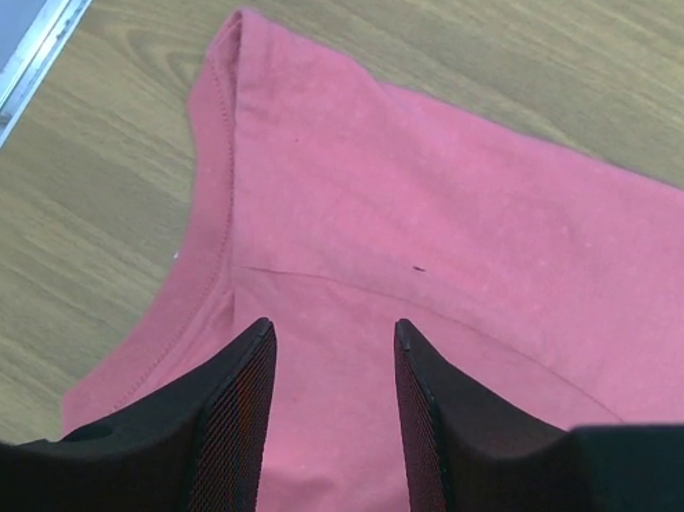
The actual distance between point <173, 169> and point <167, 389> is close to 18.2 cm.
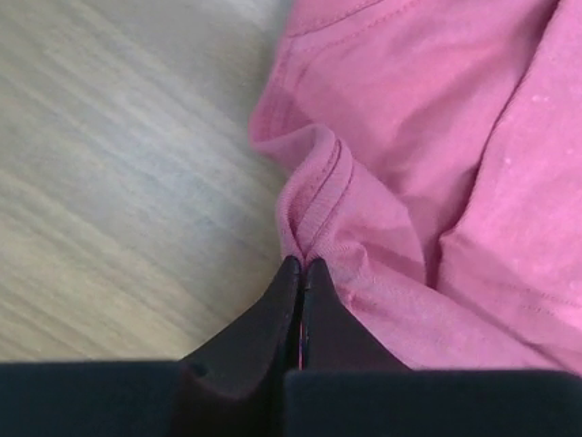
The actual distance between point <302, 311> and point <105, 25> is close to 13.2 cm.
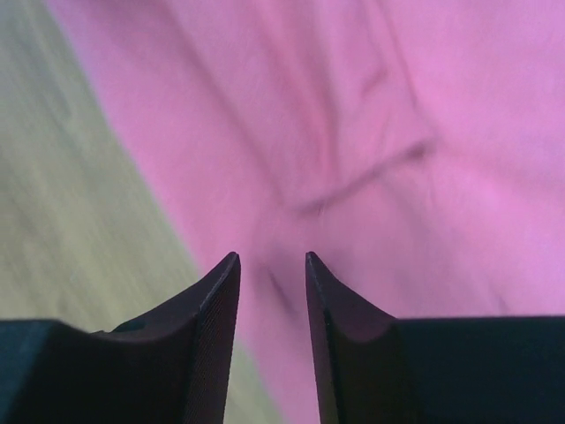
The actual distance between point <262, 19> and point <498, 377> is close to 18.0 cm.
